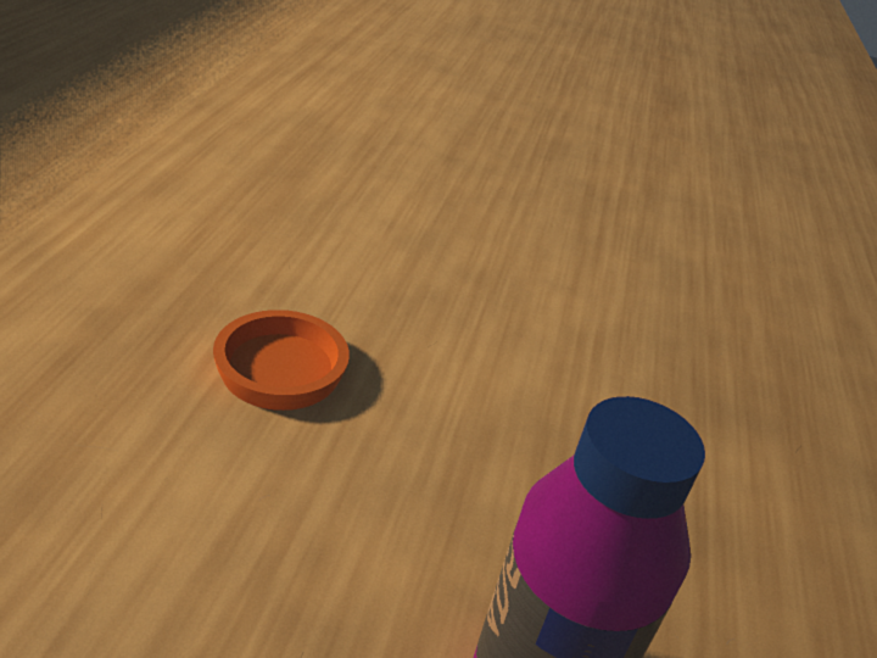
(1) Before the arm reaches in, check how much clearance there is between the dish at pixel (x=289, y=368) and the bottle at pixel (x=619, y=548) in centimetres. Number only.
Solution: 12.5
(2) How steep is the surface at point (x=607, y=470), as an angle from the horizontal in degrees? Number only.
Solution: 90
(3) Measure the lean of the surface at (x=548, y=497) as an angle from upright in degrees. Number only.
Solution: 24
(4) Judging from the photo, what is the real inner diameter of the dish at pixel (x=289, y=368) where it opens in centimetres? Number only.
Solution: 4.9
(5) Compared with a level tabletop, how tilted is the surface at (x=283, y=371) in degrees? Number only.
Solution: 0
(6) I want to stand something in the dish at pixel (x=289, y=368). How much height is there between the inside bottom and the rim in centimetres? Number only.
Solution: 0.9
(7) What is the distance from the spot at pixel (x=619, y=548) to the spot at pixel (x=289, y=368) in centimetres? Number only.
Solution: 20.8
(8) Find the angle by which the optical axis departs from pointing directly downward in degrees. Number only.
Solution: 54
